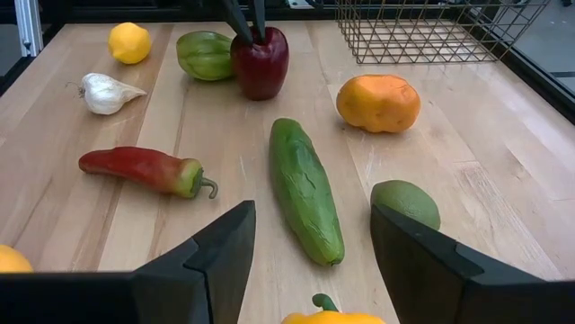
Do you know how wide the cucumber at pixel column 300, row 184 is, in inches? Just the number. 1.9
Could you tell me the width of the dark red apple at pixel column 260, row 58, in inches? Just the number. 2.5
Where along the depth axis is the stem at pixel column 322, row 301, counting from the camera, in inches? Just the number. 7.3
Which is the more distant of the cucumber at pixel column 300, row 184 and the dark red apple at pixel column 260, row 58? dark red apple
